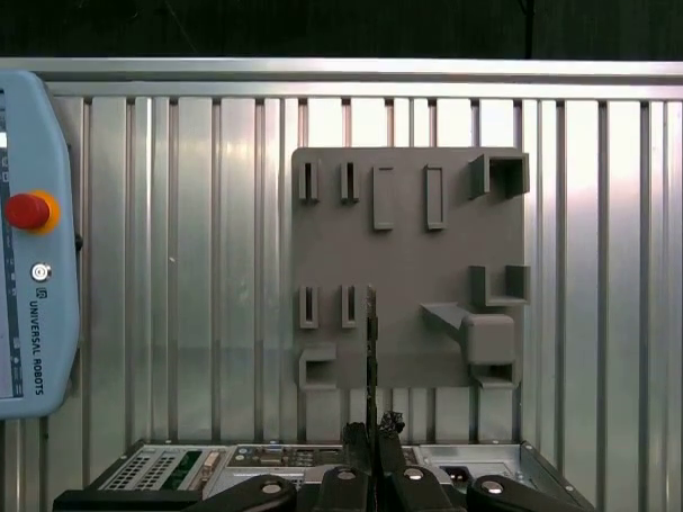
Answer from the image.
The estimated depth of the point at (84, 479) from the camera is 0.407 meters.
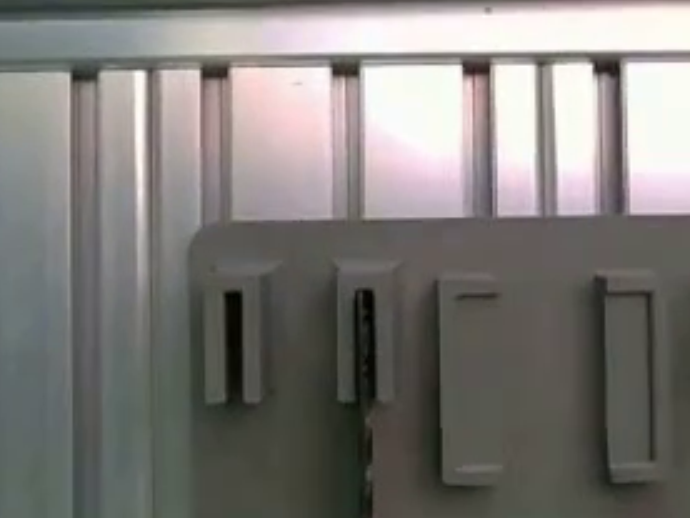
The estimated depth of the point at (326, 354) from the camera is 0.294 meters.
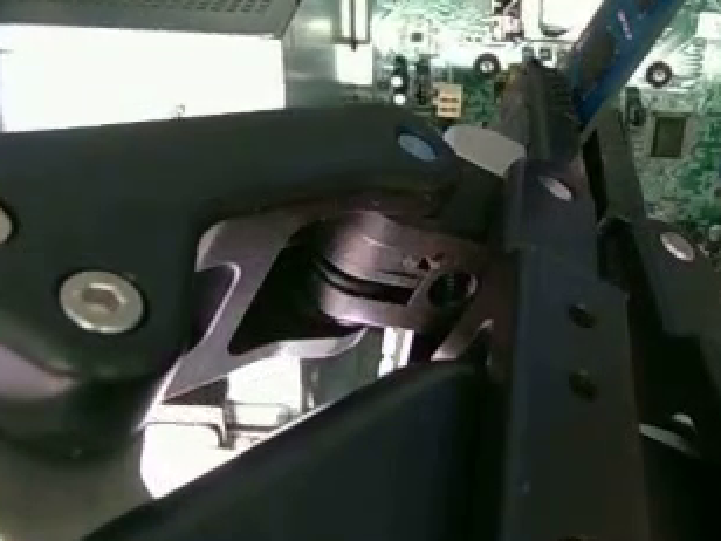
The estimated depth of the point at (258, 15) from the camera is 0.261 meters.
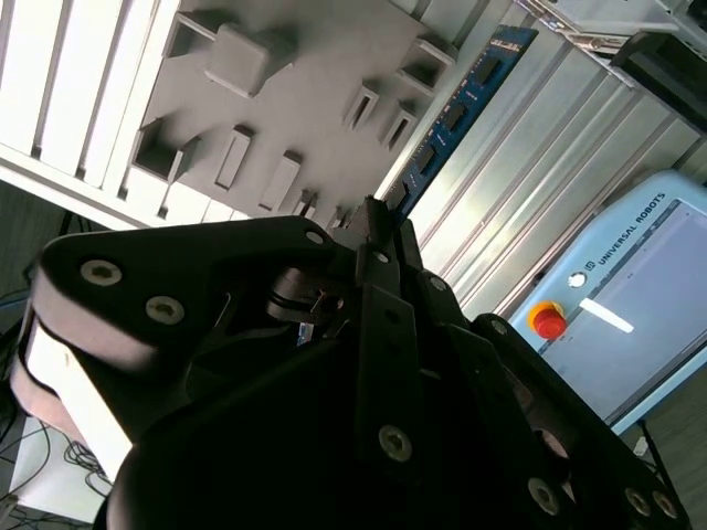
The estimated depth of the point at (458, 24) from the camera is 0.340 meters.
